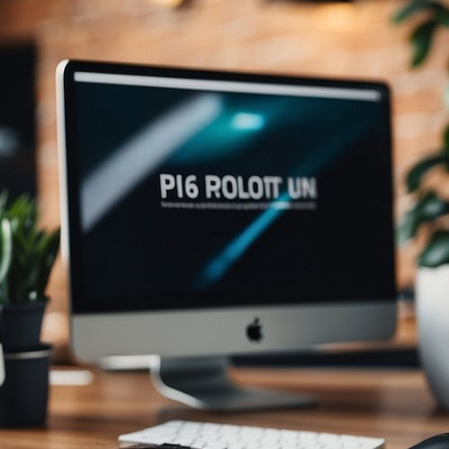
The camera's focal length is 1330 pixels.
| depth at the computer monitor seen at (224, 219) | 64.2 in. |
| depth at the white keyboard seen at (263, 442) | 50.8 in. |
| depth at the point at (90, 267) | 60.2 in. |
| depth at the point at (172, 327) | 62.1 in. |
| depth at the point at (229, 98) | 65.3 in. |
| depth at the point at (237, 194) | 64.6 in. |
